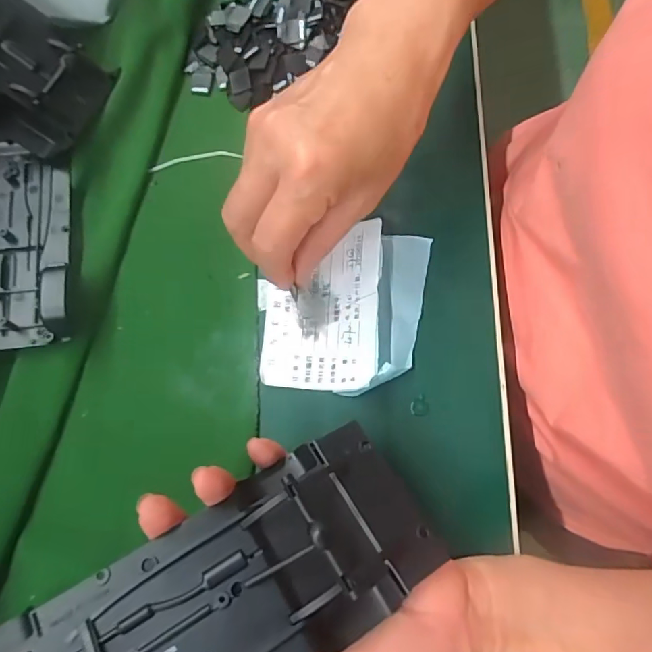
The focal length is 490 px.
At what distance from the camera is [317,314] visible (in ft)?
0.954

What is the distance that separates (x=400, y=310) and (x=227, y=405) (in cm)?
11.5

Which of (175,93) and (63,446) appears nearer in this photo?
(63,446)

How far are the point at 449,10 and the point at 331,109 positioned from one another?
0.237 feet

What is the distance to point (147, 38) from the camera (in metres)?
0.321

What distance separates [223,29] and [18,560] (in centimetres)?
35.3

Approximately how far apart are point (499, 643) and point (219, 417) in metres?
0.171

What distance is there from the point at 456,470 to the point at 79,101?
310mm

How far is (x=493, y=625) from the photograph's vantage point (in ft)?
0.692

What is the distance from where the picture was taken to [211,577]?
0.630 feet

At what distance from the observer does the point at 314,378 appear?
27.9cm

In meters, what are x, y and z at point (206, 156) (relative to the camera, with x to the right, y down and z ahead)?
(-0.079, -0.111, 0.321)

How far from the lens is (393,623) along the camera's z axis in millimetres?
200

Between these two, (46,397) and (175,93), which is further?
(175,93)

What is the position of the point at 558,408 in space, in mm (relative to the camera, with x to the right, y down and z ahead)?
(133, 47, 285)

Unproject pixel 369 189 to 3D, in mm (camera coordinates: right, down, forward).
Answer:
(20, -63, 228)

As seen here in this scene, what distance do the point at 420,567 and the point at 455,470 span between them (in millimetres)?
70

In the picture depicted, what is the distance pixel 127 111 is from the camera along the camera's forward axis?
12.39 inches

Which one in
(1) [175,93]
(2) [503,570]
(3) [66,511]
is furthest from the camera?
(1) [175,93]

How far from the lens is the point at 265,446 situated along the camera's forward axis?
0.228m

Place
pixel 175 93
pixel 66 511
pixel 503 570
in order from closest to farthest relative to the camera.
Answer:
pixel 503 570 < pixel 66 511 < pixel 175 93

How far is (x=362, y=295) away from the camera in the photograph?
281mm
